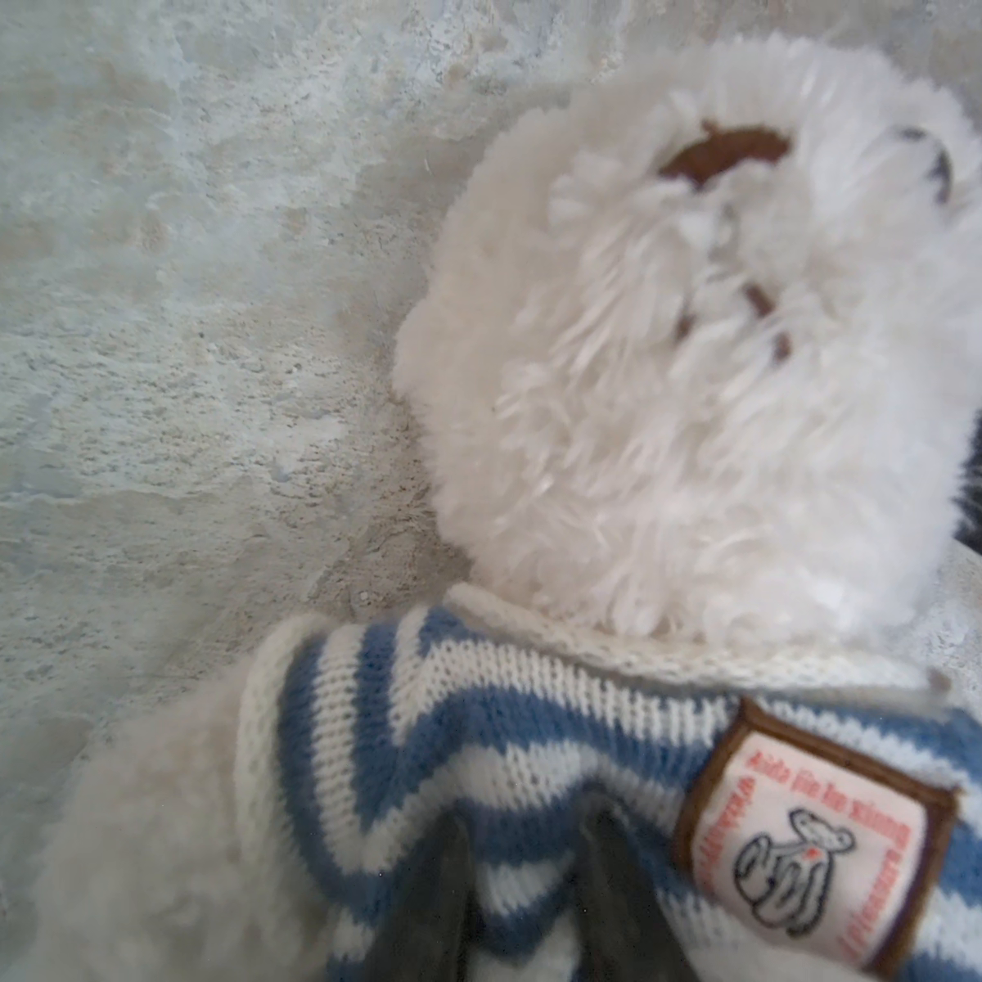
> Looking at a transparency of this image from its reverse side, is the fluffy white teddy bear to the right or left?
Left
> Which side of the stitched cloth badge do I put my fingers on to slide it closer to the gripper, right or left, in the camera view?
Right
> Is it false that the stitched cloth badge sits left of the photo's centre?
Yes
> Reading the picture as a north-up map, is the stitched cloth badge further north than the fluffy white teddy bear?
No
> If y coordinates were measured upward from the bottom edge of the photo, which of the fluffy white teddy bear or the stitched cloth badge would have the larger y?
The fluffy white teddy bear
